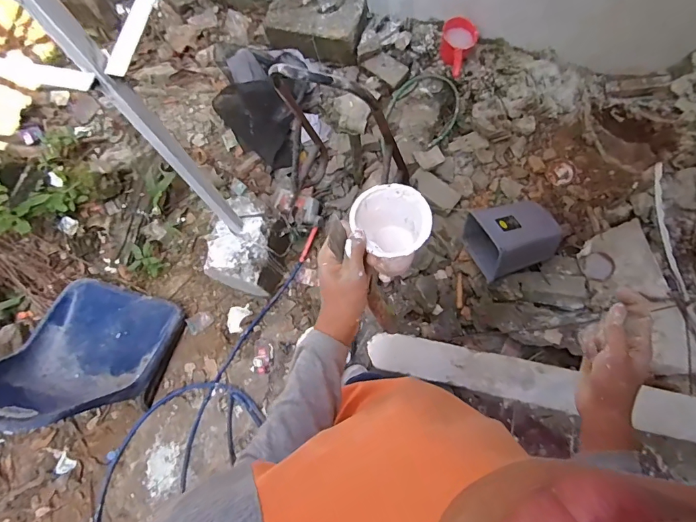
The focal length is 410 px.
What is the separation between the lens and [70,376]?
1.508m

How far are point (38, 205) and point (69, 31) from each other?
125.9 centimetres

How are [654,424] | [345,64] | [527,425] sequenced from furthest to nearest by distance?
1. [345,64]
2. [527,425]
3. [654,424]

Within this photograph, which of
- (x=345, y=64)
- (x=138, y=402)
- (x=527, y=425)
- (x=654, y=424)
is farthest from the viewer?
(x=345, y=64)

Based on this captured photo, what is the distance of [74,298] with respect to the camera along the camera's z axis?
1589 millimetres

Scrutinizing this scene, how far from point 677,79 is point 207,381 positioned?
2.255m

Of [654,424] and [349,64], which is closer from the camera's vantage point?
[654,424]

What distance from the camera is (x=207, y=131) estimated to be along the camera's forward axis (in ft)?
6.093

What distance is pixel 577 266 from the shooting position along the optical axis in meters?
1.500

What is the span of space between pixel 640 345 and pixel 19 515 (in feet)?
6.502

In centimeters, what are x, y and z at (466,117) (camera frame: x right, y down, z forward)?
(51.3, -61.9, 174.2)

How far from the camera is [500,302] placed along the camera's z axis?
149.8cm

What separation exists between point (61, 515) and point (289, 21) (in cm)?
208.1

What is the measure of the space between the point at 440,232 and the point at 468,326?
39.4 cm

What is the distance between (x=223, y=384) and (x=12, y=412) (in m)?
0.591

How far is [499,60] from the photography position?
1798 millimetres

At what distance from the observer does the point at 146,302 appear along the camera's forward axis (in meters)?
1.635

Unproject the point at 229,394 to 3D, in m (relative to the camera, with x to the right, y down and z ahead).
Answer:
(-0.431, 0.494, 1.545)

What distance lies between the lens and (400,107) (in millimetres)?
1771

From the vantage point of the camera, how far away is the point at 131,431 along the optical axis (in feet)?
5.019

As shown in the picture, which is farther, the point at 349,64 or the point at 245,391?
the point at 349,64

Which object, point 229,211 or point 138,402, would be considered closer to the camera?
point 229,211

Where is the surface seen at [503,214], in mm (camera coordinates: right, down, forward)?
(563, -169, 1450)
